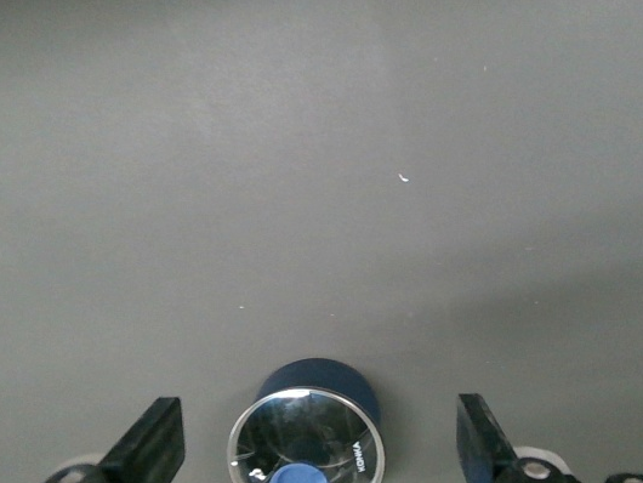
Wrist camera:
(1) Depth estimate for the point at (135, 185), please. Use mm.
Solution: The point at (135, 185) appears at a camera distance of 553 mm.
(2) Depth estimate for the point at (437, 458), please. Use mm.
Solution: The point at (437, 458) is at a depth of 580 mm.
(3) Is it more than 300 mm from the camera to the point at (500, 369)?
Solution: yep
(4) Depth of the point at (206, 249) from the viewer? Use mm.
Solution: As far as I can tell, the point at (206, 249) is 559 mm from the camera.
(5) How far is the point at (488, 288) from where the picture was taken? Use mm.
Solution: The camera's distance to the point at (488, 288) comes out to 533 mm.
(6) I want to know how far the point at (69, 407) is from the camera. Use mm.
Solution: As far as I can tell, the point at (69, 407) is 618 mm from the camera.
